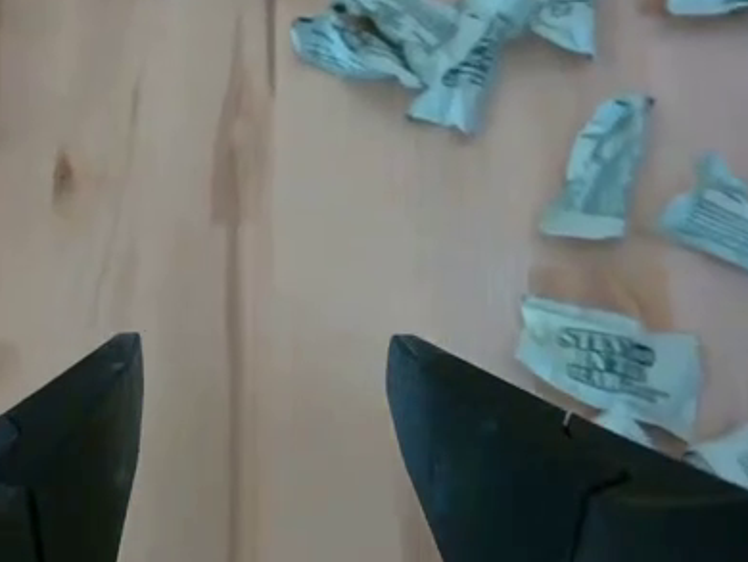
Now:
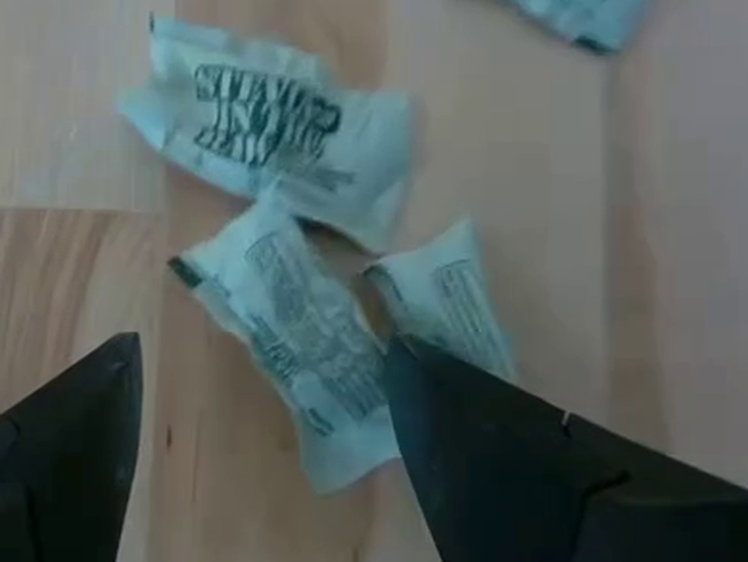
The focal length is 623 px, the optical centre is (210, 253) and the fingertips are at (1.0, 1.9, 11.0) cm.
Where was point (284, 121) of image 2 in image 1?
[622, 362]
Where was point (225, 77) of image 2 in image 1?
[583, 336]
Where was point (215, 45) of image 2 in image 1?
[571, 314]
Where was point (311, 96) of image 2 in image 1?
[635, 344]
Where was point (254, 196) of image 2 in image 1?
[609, 408]
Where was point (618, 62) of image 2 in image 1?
out of view
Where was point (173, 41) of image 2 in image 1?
[540, 310]
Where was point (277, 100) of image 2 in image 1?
[621, 352]
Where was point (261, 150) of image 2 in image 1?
[616, 382]
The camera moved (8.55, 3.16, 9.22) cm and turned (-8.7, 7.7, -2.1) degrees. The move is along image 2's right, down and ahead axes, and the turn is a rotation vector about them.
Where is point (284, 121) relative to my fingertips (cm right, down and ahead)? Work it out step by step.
Same point in image 1: (622, 362)
Lens distortion: small
Corrected for the turn = (622, 362) rotated by (8.7, -7.7, 2.1) degrees = (503, 274)
Disparity in x = 503 - 284 = 219 px
Pixels from centre = 503 - 210 = 293 px
Depth = (focal length × move right - pixels from centre × move ahead) / disparity = (623 × 8.55 - 293 × 9.22) / 219 = (5326.65 - 2701.46) / 219 = 2625.19 / 219 = 12.0 cm
Right of the camera = (x - centre x) × depth / focal length = (284 - 210) × 12.0 / 623 = 1.4 cm
Down from the camera = (y - centre y) × depth / focal length = (121 - 253) × 12.0 / 623 = -2.5 cm
From the fingertips = (right, down, depth) - fingertips = (1.4, -2.5, 12.0) - (1.0, 1.9, 11.0) = (0.4, -4.4, 1.0) cm
Is that point where the fingertips would close? no
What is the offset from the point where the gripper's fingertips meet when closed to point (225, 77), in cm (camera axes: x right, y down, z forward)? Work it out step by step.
Same point in image 1: (583, 336)
Lens distortion: small
Corrected for the turn = (583, 336) rotated by (8.7, -7.7, 2.1) degrees = (473, 250)
Disparity in x = 473 - 225 = 248 px
Pixels from centre = 473 - 210 = 263 px
Depth = (focal length × move right - pixels from centre × move ahead) / disparity = (623 × 8.55 - 263 × 9.22) / 248 = (5326.65 - 2424.86) / 248 = 2901.79 / 248 = 11.7 cm
Right of the camera = (x - centre x) × depth / focal length = (225 - 210) × 11.7 / 623 = 0.3 cm
Down from the camera = (y - centre y) × depth / focal length = (77 - 253) × 11.7 / 623 = -3.3 cm
From the fingertips = (right, down, depth) - fingertips = (0.3, -3.3, 11.7) - (1.0, 1.9, 11.0) = (-0.7, -5.2, 0.7) cm
Is that point where the fingertips would close? no
